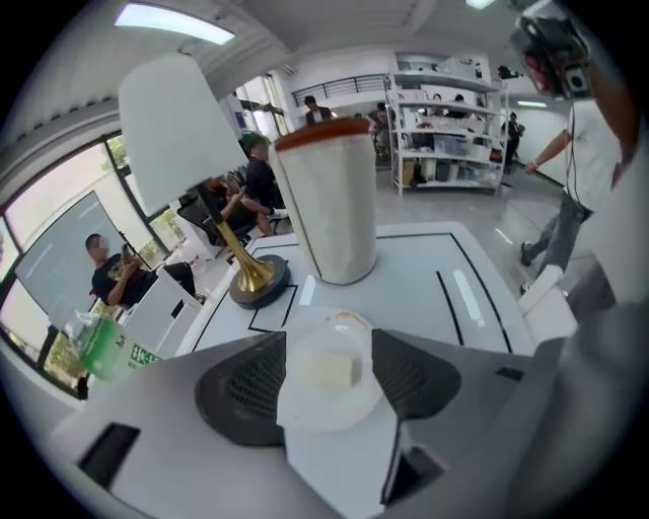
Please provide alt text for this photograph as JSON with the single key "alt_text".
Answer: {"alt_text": "Fisheye view of a white table in a bright room, with people and a set of metal shelves in the background."}
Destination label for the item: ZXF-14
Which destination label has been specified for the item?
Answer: ZXF-14
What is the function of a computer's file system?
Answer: A file system organises how data is stored on and retrieved from a storage device.
please estimate depth for pixel (272, 298)
Use centimetres.
Answer: 27.1 cm
Does the camera see pixel (374, 262) at a greater distance than pixel (415, 127)?
Answer: no
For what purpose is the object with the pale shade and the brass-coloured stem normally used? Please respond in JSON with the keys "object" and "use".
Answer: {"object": "table lamp", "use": "providing light"}
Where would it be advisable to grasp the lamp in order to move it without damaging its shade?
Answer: By its stem or base.
Is the white table at (435, 273) located more distant from the camera compared to the tall white tub at (330, 202)?
Answer: yes
